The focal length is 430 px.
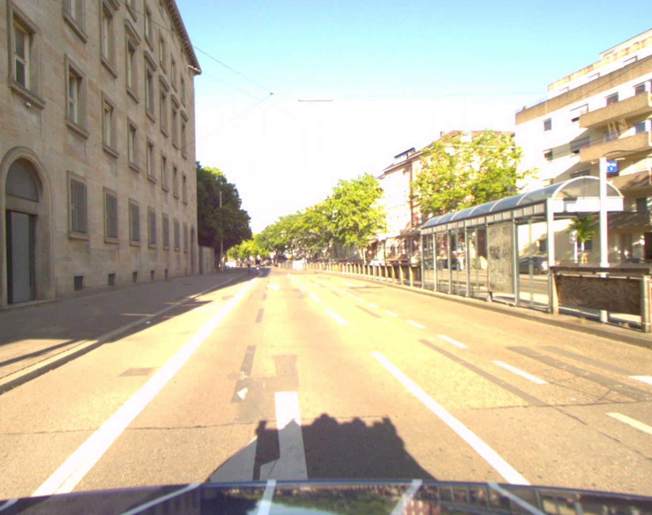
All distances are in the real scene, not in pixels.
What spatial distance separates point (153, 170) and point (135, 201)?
4.52m

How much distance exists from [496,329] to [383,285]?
13.3m

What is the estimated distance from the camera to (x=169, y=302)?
51.6 feet

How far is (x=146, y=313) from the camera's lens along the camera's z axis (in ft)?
41.5

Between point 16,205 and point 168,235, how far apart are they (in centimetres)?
1663

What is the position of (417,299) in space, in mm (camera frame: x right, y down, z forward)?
(3102, 1534, 16040)

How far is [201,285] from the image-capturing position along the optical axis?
1007 inches

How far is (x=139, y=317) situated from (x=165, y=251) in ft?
56.3

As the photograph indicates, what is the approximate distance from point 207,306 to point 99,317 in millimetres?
4283

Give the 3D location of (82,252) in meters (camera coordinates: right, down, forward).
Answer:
(-9.47, -0.18, 15.49)

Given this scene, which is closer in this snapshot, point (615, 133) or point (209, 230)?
point (615, 133)

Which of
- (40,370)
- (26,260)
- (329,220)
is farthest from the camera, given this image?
(329,220)

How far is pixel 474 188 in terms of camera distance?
47.4 m

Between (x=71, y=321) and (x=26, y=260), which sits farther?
(x=26, y=260)

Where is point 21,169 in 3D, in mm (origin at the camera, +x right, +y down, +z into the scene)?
(-9321, -2702, 12049)

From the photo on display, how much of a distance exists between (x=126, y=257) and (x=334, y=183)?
1981 inches

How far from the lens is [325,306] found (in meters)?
14.8

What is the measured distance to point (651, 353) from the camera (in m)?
7.10

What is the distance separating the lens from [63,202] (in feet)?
46.3

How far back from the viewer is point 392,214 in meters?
70.4

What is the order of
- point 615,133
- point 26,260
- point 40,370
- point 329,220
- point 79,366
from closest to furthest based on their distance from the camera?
point 40,370, point 79,366, point 26,260, point 615,133, point 329,220

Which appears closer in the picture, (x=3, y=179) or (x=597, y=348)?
(x=597, y=348)

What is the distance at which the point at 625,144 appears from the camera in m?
34.7
